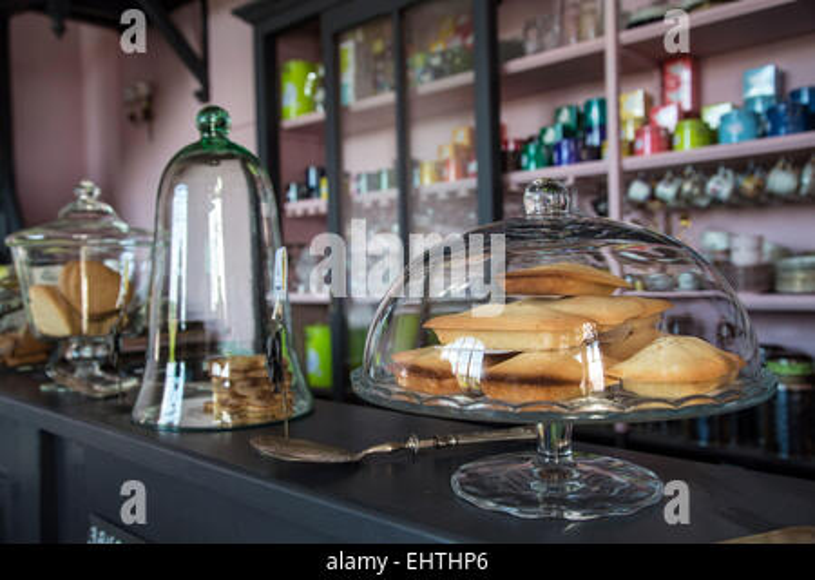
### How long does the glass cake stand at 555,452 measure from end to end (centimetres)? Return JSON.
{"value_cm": 29.5}

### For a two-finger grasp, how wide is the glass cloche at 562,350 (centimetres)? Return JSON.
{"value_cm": 28.6}

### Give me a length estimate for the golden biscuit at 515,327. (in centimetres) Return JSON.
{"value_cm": 12.0}

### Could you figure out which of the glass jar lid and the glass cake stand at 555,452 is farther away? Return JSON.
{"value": "glass jar lid"}

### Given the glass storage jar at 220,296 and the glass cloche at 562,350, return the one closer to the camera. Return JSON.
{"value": "glass cloche"}

